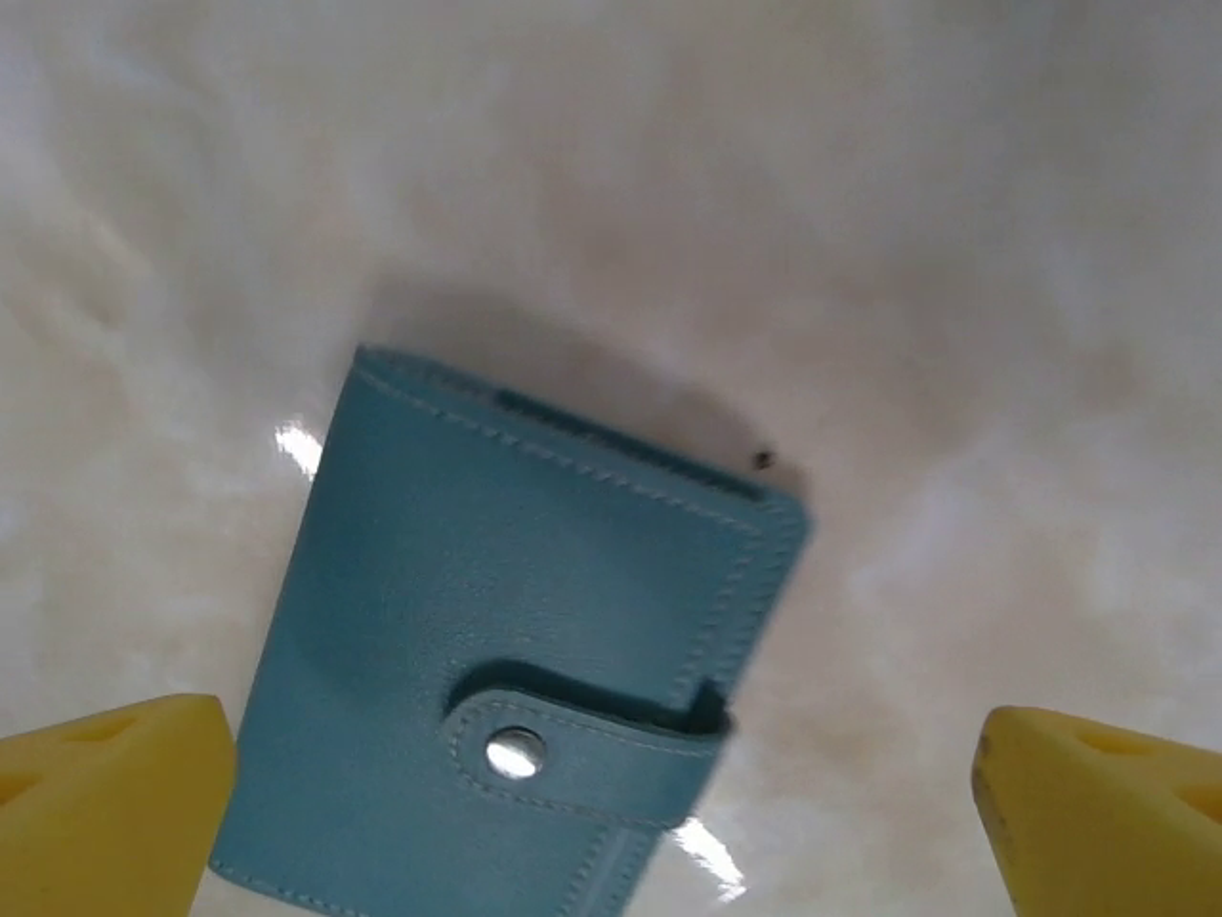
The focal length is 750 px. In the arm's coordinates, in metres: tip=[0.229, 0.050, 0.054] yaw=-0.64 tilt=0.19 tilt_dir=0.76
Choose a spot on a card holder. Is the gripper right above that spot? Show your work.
Card holder: at (527, 597)
Going straight down, the gripper lands at: (598, 623)
Offset right in the image ≈ -0.012 m
Offset up in the image ≈ 0.005 m
Image right, in the arm's axes = (cos(yaw), sin(yaw)) = (cos(-0.64), sin(-0.64)) = (0.802, -0.597)
Image up, in the arm's axes = (-sin(yaw), cos(yaw)) = (0.597, 0.802)
Move = offset right × image right + offset up × image up = -0.012 × (0.802, -0.597) + 0.005 × (0.597, 0.802) = (-0.007, 0.011) m
New position = tip + move = (0.229, 0.050) + (-0.007, 0.011) = (0.222, 0.061) m
Length of the move = √((-0.007)² + 0.011²) = 0.013 m
Lined up (within 0.02 m)? 0.013 < 0.02, so yes
